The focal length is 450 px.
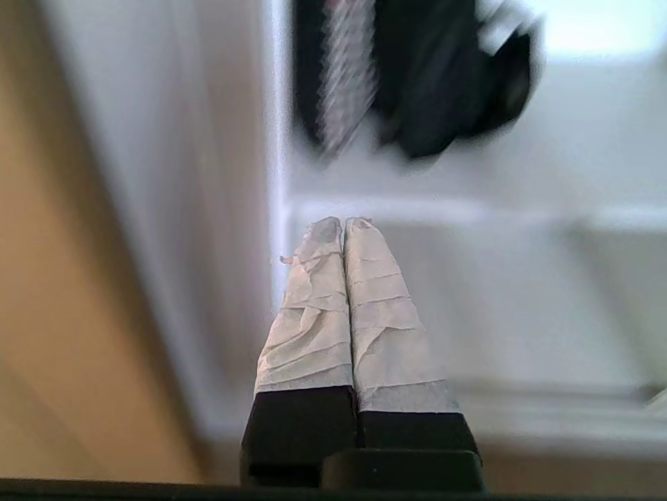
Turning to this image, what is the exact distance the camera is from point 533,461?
90.0cm

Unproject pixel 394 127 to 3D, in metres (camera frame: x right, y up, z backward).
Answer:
(0.077, 0.157, -0.592)

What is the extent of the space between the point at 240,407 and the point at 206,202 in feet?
1.38

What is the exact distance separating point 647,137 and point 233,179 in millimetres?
656

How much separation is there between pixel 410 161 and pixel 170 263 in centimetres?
34.4

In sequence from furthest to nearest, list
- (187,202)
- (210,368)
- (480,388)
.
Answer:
(480,388) → (210,368) → (187,202)

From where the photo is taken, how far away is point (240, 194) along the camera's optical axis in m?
0.43

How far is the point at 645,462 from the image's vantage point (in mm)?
918

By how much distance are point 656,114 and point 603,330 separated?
1.562ft

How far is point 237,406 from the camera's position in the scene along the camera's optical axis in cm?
71.9

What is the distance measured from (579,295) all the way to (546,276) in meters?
0.08

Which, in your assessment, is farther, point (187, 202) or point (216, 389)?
point (216, 389)

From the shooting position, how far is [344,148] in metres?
0.65

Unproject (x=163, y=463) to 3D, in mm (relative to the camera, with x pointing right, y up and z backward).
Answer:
(-226, -282, -578)

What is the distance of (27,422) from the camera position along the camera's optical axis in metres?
0.48

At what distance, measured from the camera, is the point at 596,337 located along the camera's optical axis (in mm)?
1024

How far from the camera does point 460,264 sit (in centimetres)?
114.0

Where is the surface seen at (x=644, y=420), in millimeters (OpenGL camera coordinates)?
(590, -325, -905)

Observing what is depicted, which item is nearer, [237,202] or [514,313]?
[237,202]

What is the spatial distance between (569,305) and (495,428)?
37.8cm

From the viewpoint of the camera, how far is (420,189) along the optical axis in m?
0.60

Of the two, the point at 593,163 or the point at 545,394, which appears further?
the point at 545,394

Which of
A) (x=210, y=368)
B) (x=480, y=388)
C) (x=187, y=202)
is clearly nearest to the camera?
(x=187, y=202)
